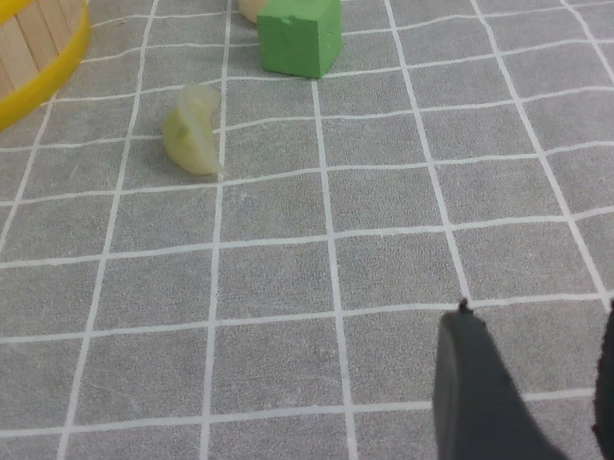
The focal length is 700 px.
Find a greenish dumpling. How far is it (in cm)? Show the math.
Pixel: (192, 130)
Endpoints: (162, 131), (213, 130)
Apparent size = sqrt((213 - 162)**2 + (131 - 130)**2) = 51 px
Physical size ~ 2.5 cm
Distance from the camera = focal length * physical size / apparent size = 700 * 2.5 / 51 = 34.3 cm
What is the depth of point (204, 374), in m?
0.255
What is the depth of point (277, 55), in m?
0.379
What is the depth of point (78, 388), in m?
0.258
